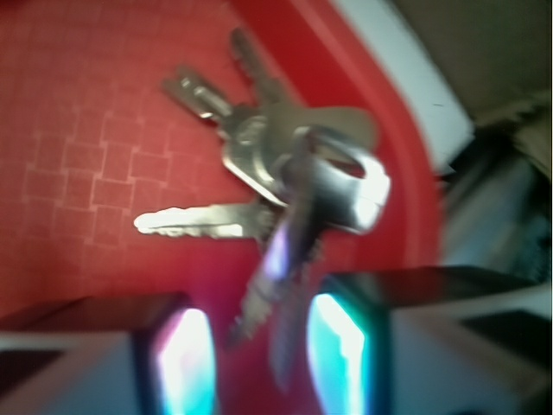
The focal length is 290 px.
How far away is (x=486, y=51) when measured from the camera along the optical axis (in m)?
0.088
